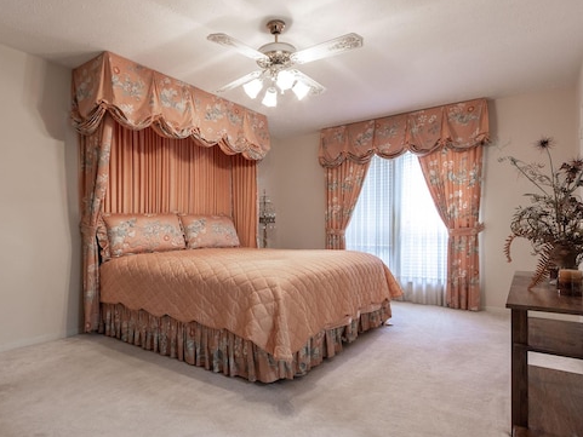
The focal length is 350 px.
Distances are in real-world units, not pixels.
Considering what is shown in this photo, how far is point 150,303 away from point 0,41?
2294mm

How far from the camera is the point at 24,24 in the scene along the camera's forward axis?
2.28 meters

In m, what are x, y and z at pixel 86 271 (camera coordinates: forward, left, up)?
(2.85, 1.77, -0.46)

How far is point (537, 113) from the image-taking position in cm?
394

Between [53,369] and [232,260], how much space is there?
4.53 feet

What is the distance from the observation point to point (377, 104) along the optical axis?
4.14m

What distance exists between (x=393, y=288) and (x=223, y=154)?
2.68 metres

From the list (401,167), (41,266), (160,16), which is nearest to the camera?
(160,16)

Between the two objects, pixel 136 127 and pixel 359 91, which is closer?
pixel 136 127

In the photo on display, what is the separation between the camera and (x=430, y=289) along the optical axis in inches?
174

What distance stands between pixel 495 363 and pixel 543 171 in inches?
92.9

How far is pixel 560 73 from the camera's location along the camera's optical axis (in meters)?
3.48

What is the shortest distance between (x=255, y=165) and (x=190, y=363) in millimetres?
2913

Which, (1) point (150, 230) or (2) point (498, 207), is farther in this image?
(2) point (498, 207)

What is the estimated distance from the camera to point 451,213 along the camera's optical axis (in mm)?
4209

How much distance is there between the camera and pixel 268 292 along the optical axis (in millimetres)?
2014

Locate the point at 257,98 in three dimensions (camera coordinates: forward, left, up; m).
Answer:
(3.89, 0.39, 1.33)

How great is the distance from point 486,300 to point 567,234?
8.83 feet

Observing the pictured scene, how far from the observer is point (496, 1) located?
2.32 m

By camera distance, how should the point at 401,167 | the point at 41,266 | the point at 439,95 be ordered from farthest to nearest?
the point at 401,167
the point at 439,95
the point at 41,266

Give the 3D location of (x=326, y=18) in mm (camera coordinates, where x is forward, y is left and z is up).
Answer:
(2413, -224, 1342)

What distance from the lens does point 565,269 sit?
169 centimetres
